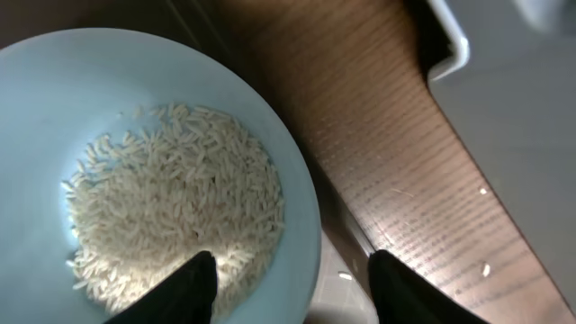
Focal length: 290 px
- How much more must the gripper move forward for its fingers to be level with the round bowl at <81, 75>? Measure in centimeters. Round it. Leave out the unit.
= 2
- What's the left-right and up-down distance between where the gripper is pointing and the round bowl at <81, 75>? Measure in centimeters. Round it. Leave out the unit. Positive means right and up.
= [-6, 6]
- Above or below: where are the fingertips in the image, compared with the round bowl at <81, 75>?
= below
